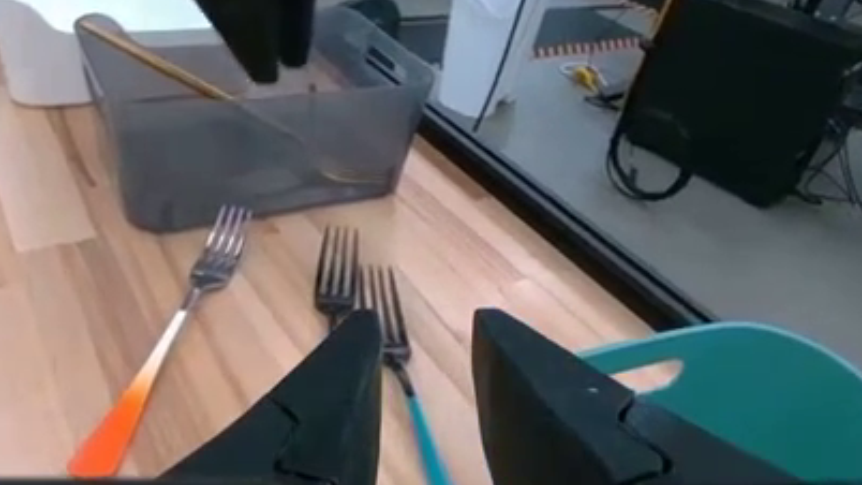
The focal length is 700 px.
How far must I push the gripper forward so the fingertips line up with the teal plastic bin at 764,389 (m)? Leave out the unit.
0.136

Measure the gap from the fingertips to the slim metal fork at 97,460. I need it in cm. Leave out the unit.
21.3

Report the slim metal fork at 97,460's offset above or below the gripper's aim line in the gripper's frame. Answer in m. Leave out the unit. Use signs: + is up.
-0.129

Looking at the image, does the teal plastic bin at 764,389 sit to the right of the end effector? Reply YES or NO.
YES

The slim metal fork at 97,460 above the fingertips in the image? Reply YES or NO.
NO

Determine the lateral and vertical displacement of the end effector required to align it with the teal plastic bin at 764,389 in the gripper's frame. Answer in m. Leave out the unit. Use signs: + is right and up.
[0.145, -0.105]

